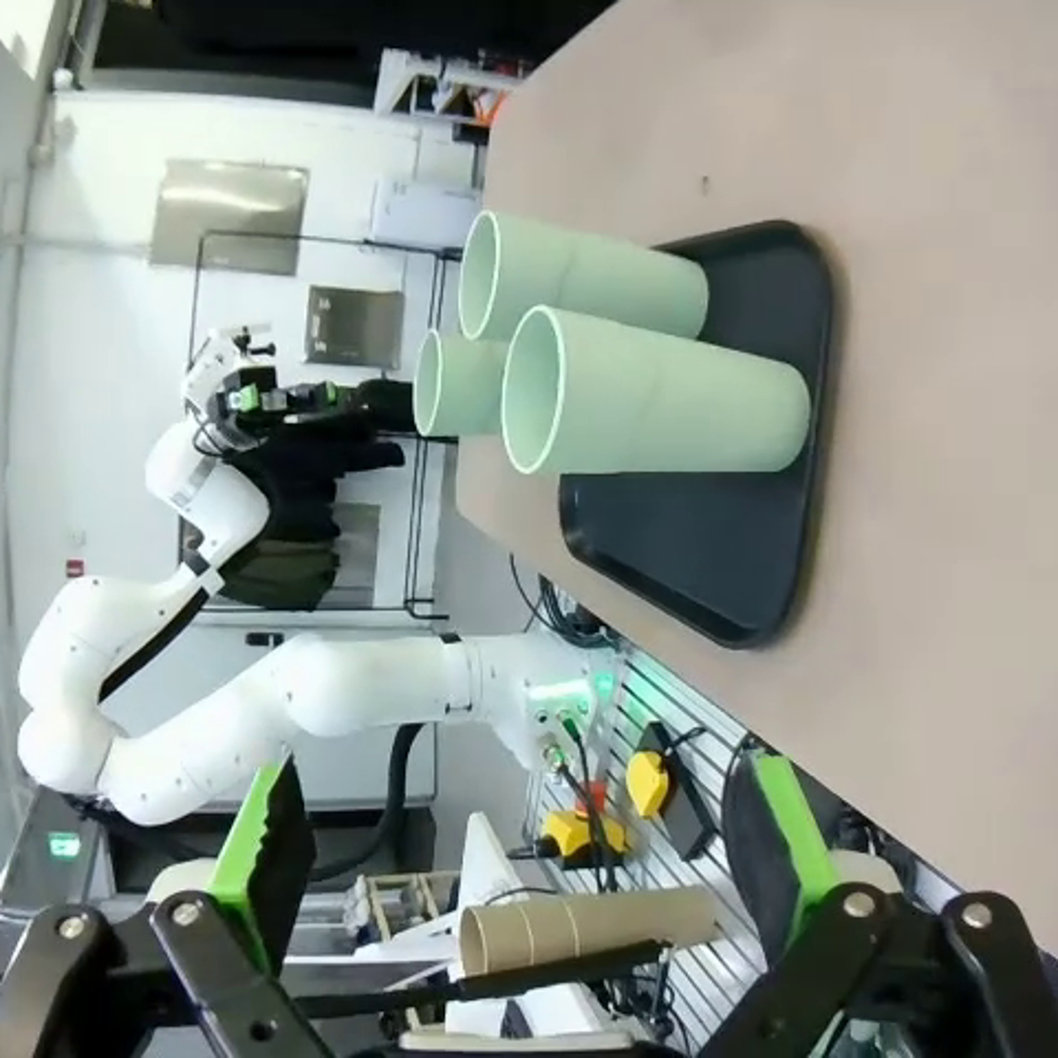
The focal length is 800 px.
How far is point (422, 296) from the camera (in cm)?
421.9
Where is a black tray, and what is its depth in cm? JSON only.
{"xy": [706, 545], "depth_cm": 53.0}
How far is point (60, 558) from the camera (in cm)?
385.7
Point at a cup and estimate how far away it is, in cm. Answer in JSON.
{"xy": [525, 263], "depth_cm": 46.8}
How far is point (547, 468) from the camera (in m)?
0.40
